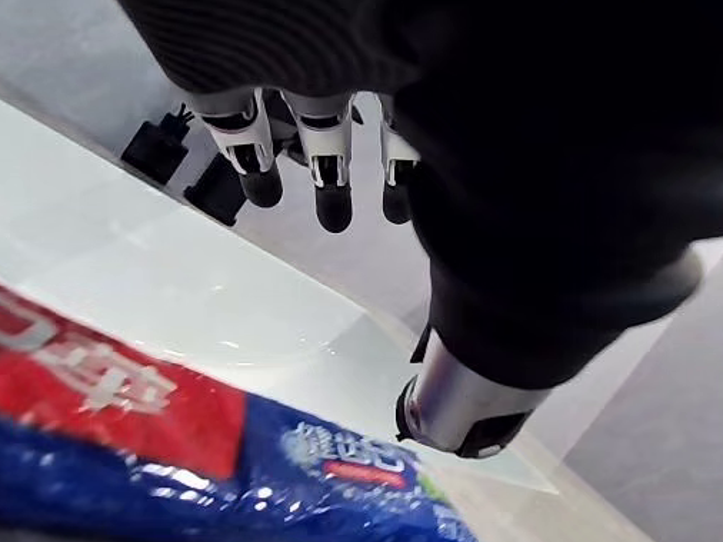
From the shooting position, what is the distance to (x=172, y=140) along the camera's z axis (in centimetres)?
43.4

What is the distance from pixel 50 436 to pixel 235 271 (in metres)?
0.370

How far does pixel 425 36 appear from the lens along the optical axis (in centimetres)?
5.1

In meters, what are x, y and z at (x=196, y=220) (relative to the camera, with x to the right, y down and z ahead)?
(-0.148, -0.045, 0.400)

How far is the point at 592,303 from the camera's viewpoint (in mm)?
59

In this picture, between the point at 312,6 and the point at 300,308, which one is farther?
the point at 300,308

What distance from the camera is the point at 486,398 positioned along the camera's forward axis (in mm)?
81

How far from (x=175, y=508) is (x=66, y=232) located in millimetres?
327

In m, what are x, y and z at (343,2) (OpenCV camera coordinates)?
(-0.002, -0.034, 0.056)

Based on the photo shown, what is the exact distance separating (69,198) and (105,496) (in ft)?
1.081

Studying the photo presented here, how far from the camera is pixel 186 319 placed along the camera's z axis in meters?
0.400

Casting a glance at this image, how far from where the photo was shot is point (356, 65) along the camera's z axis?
0.228 ft

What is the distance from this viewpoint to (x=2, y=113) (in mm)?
301

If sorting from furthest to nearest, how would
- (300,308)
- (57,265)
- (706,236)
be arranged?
1. (300,308)
2. (57,265)
3. (706,236)

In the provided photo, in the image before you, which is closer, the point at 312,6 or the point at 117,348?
the point at 312,6

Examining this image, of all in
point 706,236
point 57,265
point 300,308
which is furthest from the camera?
point 300,308

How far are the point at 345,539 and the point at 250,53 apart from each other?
0.107 metres

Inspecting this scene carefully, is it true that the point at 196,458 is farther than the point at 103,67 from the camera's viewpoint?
No

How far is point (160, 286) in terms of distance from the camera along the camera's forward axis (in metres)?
0.389

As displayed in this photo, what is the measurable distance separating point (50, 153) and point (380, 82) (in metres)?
0.342

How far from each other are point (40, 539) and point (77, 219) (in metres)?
0.330

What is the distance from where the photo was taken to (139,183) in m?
0.365

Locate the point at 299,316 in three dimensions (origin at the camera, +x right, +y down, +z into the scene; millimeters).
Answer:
(-69, 52, 493)
